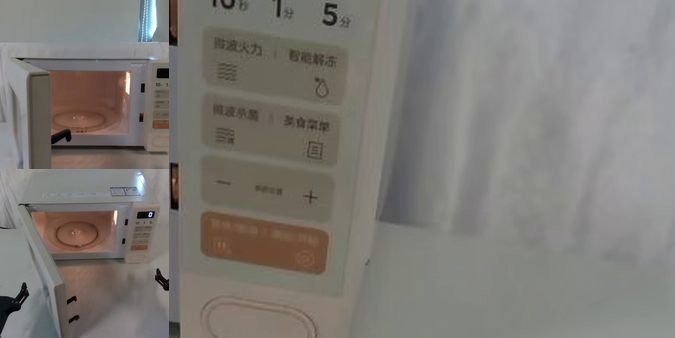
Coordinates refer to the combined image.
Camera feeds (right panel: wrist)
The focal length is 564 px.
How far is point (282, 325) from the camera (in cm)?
27.4
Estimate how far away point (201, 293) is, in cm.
26.9
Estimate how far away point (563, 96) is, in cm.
54.8
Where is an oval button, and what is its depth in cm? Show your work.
Position in the image: (262, 325)
Opposite edges: (203, 318), (315, 335)
Size in pixels = √((315 - 203)² + (335 - 318)²) = 113 px
True size ≈ 5.5 cm
Distance from the camera = focal length × true size / size in pixels = 564 × 5.5 / 113 = 27.5 cm
